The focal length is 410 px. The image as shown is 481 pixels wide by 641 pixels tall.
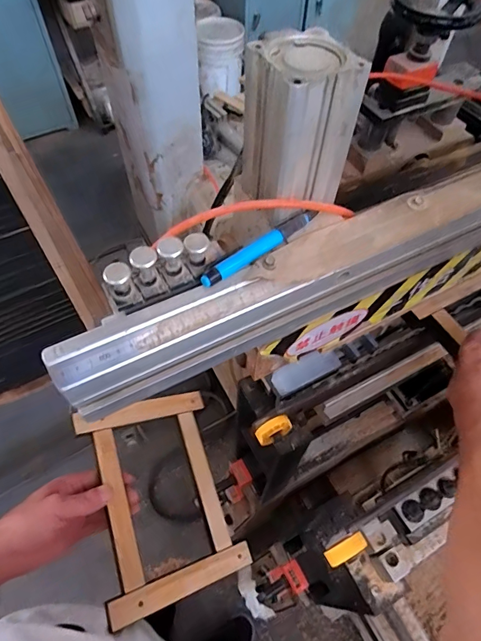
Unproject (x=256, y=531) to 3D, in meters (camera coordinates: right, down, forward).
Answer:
(0.056, 0.739, 1.432)

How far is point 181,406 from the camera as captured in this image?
59.1 cm

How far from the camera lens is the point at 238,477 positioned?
892mm

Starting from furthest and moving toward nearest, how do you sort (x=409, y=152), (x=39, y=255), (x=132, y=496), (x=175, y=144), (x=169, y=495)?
1. (x=169, y=495)
2. (x=175, y=144)
3. (x=409, y=152)
4. (x=39, y=255)
5. (x=132, y=496)

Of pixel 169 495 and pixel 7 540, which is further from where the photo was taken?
pixel 169 495

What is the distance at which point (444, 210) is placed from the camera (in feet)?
1.242

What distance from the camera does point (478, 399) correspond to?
1.422ft

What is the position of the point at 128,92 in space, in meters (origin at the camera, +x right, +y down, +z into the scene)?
(-0.214, -0.435, 0.783)

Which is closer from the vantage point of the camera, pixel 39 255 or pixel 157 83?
pixel 39 255

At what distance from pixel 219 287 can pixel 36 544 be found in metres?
0.345

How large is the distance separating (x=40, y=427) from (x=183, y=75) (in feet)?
4.615

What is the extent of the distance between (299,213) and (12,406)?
1669 millimetres

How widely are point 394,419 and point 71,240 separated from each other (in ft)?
2.779

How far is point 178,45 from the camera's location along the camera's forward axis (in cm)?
70.7

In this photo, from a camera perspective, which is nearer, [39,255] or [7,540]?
[7,540]

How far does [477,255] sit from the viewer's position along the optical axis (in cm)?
50.8

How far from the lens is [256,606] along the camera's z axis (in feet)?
2.918

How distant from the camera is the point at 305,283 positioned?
337 millimetres

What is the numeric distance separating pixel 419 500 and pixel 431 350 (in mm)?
284

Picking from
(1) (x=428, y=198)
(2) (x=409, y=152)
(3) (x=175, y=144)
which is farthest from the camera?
(3) (x=175, y=144)

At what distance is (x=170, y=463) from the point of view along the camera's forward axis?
58.58 inches

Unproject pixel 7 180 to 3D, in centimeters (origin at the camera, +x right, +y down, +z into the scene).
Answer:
(-30.3, -18.2, 53.3)

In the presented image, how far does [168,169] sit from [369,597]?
33.30 inches
